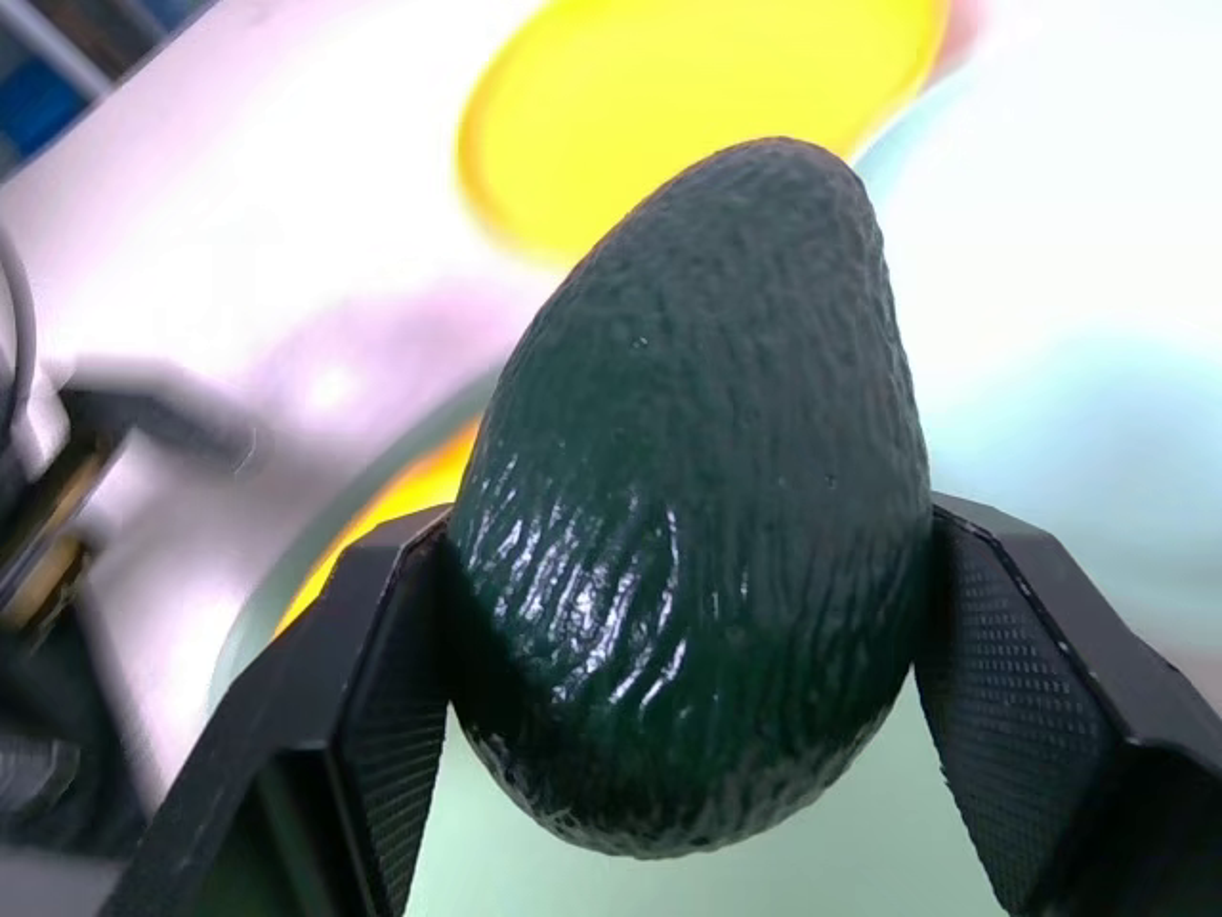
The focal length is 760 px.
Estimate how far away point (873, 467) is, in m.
0.08
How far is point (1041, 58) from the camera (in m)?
0.24
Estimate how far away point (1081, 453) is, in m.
0.18
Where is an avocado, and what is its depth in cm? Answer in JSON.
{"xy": [684, 577], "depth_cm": 6.9}
